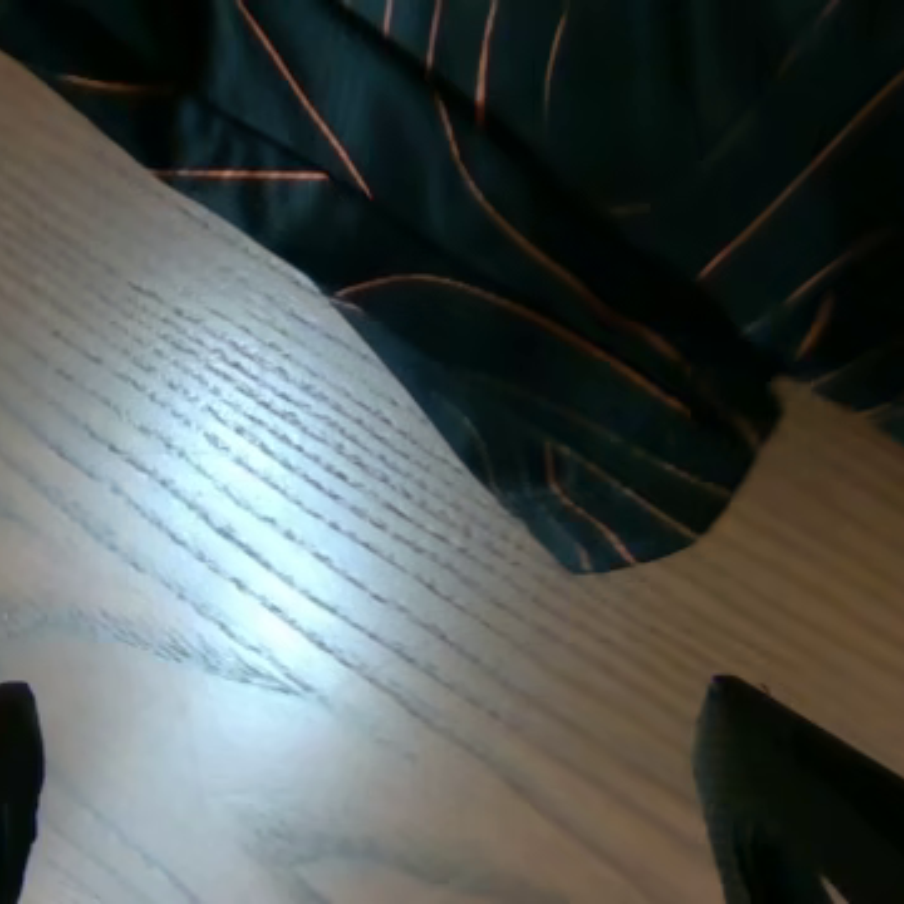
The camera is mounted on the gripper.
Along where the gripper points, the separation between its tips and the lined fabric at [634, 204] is 72 mm.
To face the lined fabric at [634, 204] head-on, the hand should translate 46 mm to the right and 51 mm up.
